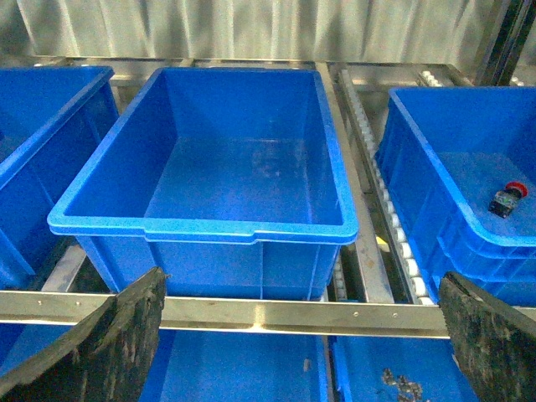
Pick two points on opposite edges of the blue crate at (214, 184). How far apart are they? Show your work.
True size: about 35.0 cm
Edge pixels: (75, 179), (348, 186)
Size in pixels = sqrt((348 - 75)^2 + (186 - 179)^2) = 273 px
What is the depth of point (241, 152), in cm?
79.9
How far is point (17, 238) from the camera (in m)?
0.47
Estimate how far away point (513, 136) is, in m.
0.79
